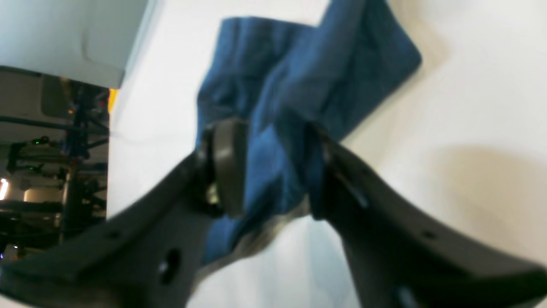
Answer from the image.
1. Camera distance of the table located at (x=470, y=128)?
11.3 centimeters
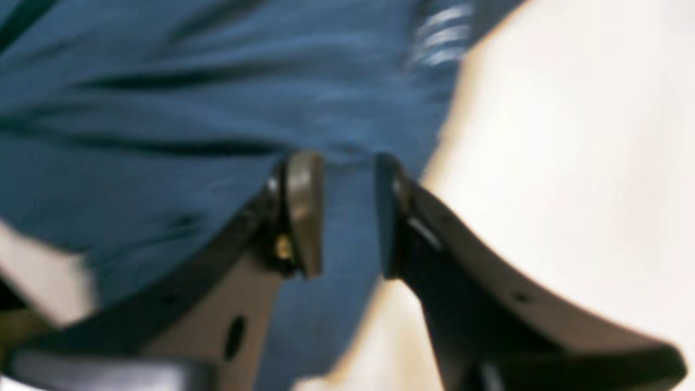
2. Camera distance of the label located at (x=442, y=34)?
20.4 centimeters
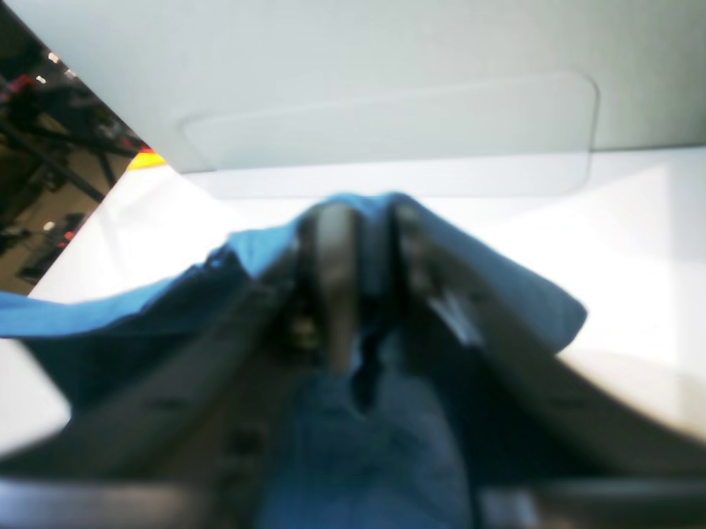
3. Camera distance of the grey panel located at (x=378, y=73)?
42.2 centimeters
